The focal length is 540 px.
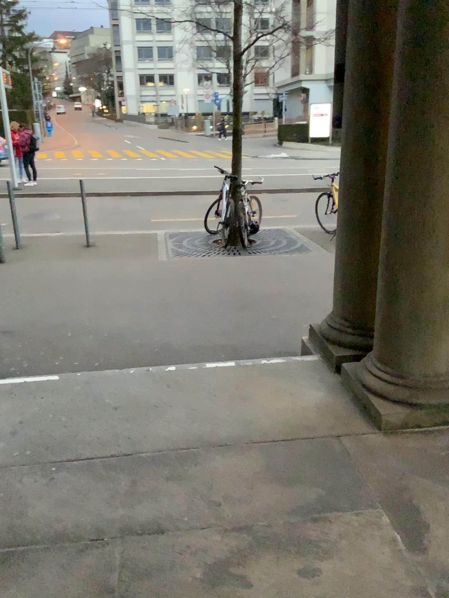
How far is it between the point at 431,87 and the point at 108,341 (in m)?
2.93

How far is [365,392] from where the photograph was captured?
8.85ft

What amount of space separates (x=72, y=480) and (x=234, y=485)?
680 mm

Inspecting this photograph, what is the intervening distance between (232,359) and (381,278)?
64.6 inches

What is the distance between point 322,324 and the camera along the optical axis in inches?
133

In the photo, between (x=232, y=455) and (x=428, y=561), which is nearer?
(x=428, y=561)

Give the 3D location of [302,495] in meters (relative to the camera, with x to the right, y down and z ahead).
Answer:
(0.31, 0.79, 2.15)

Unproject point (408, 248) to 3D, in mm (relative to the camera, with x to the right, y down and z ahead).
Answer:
(853, -233, 2476)

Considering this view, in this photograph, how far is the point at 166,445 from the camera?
251 cm

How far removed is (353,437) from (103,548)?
1.24 m

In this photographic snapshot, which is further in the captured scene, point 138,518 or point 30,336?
point 30,336

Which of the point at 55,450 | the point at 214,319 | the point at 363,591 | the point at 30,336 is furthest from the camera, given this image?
the point at 214,319

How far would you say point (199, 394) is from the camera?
2988 mm

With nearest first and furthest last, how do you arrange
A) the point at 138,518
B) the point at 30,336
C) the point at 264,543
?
the point at 264,543 → the point at 138,518 → the point at 30,336

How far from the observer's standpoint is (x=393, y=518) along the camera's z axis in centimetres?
201

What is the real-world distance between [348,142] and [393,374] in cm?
130

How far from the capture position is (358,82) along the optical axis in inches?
114

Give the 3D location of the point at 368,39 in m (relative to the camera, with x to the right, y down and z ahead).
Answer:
(0.75, -1.36, 2.80)

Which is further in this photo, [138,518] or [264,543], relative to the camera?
[138,518]

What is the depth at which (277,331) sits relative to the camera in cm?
443

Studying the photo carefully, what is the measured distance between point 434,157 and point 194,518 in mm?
1778

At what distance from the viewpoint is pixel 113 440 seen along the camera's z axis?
8.38 feet

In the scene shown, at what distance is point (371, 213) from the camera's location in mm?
3103
